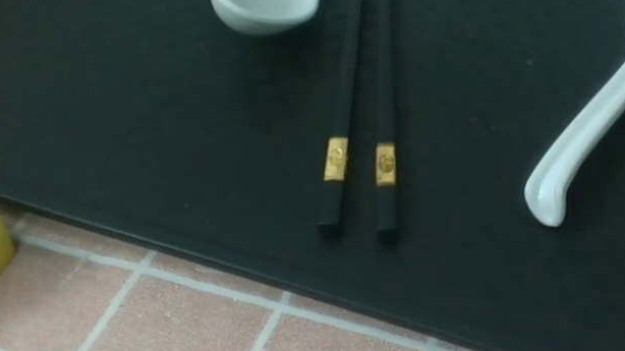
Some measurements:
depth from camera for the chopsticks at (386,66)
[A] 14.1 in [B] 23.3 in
A
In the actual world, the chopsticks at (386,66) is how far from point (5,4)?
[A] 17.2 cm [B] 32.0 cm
A
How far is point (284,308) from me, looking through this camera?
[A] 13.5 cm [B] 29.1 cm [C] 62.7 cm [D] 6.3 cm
B
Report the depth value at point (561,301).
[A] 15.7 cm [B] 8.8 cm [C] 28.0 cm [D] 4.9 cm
C
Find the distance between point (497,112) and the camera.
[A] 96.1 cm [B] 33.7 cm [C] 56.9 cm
B
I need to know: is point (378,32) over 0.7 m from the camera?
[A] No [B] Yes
A
